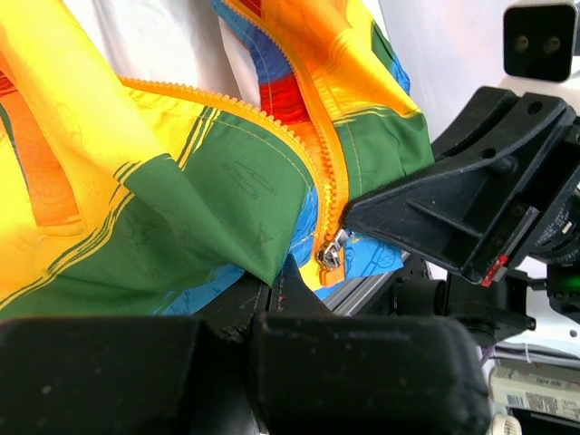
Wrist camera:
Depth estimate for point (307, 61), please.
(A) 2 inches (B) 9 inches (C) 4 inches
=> (B) 9 inches
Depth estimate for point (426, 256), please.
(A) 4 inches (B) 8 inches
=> (B) 8 inches
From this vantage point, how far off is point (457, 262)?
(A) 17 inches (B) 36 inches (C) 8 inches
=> (C) 8 inches
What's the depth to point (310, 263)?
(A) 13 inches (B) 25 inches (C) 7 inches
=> (C) 7 inches
